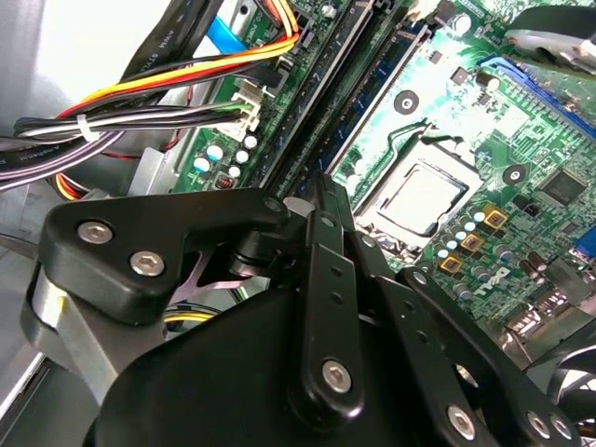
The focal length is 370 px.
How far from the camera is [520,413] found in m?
0.083

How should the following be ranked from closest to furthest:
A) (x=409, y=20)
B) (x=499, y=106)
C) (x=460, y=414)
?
(x=460, y=414) < (x=409, y=20) < (x=499, y=106)

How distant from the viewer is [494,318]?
0.254 m

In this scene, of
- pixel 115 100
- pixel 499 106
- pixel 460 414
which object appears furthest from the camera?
pixel 499 106

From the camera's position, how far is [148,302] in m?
0.070

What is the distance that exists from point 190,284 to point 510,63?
0.503 ft

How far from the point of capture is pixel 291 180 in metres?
0.191

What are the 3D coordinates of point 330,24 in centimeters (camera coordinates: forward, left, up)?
(15.2, -1.4, 8.1)

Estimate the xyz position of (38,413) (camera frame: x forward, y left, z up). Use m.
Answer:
(0.198, 0.140, -0.105)

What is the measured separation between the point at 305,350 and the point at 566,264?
9.06 inches

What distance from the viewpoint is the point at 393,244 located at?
0.706 ft

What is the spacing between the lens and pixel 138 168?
197mm

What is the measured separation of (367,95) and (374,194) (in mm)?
54

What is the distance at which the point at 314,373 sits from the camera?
0.063 meters

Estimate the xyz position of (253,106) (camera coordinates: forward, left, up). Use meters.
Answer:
(0.155, 0.018, 0.048)

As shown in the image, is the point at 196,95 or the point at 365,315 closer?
the point at 365,315

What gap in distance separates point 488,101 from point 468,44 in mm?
29

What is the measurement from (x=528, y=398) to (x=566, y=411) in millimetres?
139

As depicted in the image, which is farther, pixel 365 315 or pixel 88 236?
pixel 365 315

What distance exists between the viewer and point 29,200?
0.166 metres

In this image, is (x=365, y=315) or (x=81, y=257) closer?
(x=81, y=257)

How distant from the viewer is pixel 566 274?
0.228 m
